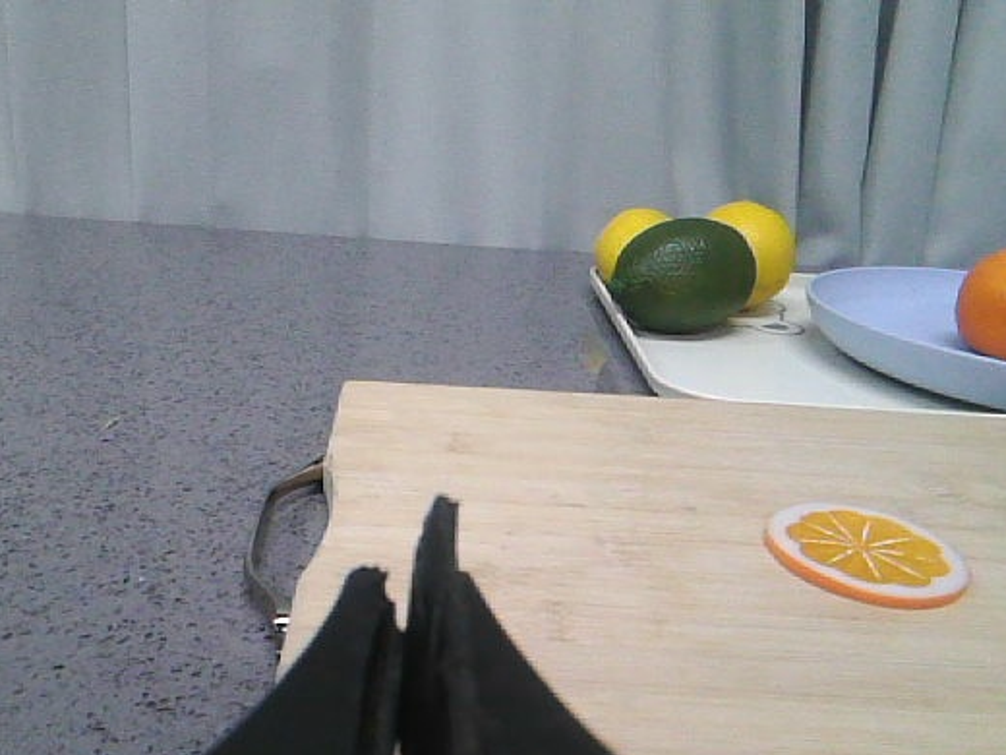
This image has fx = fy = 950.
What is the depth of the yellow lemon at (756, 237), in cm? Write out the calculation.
Actual size ≈ 6.2 cm
Edge pixels: (741, 201), (779, 290)
Size in the image = √((779 − 741)² + (290 − 201)²) = 97 px
Depth = focal length × actual size / size in the image = 950 × 6.2 / 97 = 60.7 cm
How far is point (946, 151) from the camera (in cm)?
73.9
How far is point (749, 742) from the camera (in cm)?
21.5
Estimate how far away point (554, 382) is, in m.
0.472
